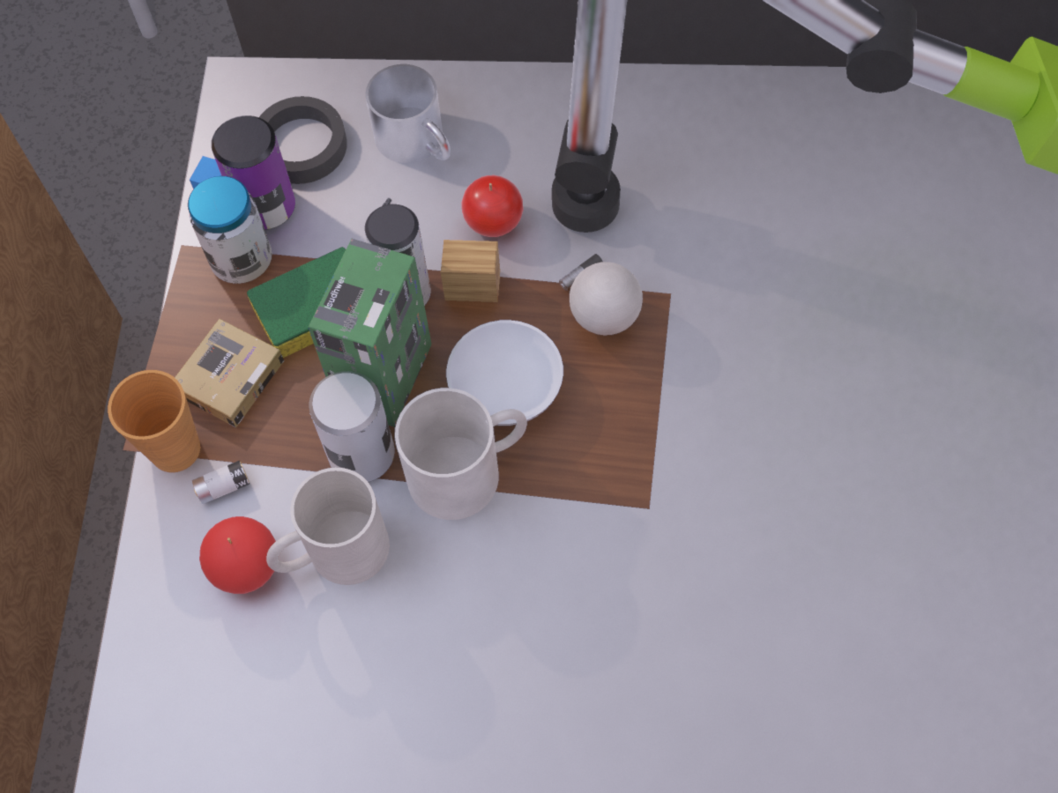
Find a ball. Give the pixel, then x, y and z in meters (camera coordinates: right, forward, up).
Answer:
(606, 298), at (0.077, 1.376, 0.098)

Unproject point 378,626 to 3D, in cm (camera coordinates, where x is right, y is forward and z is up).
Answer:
(-14.2, 130.7, -21.7)

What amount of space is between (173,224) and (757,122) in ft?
3.71

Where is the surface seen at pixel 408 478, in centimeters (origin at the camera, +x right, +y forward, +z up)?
(-11.3, 130.4, -7.7)

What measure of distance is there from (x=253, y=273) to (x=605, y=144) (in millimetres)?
394

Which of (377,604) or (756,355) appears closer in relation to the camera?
(377,604)

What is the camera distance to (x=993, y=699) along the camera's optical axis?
1.26 m

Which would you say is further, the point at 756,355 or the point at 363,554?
the point at 756,355

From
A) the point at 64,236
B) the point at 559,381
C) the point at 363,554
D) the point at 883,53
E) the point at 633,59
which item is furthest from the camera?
the point at 64,236

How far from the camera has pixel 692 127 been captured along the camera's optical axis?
1550mm

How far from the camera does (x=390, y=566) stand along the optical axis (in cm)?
133.3

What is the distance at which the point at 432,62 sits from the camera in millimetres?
1600

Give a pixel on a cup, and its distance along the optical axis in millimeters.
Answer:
[152, 413], 1368 millimeters

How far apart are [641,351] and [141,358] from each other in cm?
105.4

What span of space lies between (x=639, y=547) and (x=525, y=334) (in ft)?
0.82

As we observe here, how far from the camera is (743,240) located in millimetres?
1483

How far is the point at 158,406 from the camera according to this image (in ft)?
4.47

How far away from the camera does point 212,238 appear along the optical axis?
4.570ft

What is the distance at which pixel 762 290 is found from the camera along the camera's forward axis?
4.776ft
